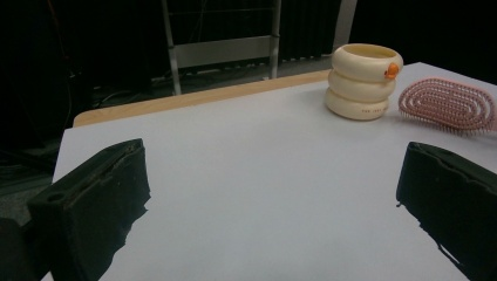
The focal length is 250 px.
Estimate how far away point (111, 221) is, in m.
0.07
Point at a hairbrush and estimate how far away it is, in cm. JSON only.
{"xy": [448, 105], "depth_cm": 36.4}
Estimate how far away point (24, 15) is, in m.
1.08
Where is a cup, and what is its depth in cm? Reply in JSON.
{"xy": [365, 82], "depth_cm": 36.8}
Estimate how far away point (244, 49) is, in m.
1.81
